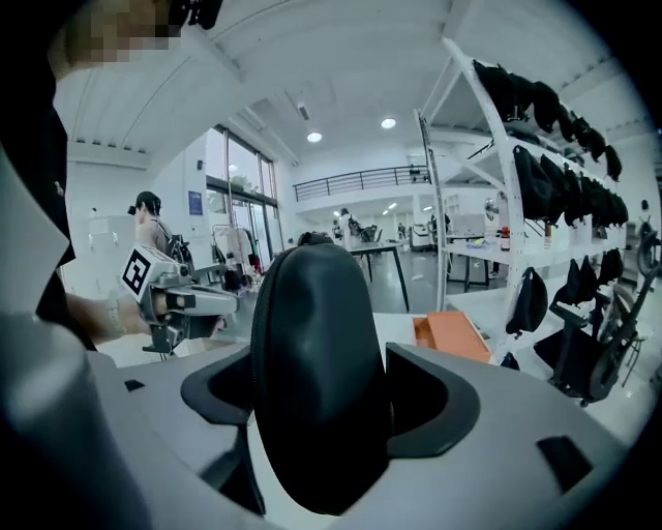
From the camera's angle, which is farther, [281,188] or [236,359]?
[281,188]

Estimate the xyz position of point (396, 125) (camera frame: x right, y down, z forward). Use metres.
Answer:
(2.327, -4.825, 4.065)

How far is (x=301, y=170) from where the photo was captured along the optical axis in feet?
17.970

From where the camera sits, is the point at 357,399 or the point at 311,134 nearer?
the point at 357,399

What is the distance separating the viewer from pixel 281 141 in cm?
426.9

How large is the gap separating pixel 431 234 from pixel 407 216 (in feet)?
3.980

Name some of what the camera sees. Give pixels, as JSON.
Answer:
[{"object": "black glasses case", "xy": [309, 363]}]

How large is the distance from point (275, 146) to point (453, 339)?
6327 millimetres

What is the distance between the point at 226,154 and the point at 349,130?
401.7 centimetres

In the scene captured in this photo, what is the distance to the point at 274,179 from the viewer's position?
5083 millimetres

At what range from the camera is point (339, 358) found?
83 millimetres

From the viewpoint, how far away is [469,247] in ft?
2.185

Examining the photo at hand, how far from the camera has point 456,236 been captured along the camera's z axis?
71.11 inches

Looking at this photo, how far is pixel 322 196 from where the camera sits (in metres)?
5.712

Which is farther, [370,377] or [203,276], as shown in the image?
[203,276]

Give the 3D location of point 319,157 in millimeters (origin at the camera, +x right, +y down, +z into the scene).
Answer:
(-382, -4143, 5299)

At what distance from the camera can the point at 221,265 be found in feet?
6.939

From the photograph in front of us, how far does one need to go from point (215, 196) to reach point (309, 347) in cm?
400.2
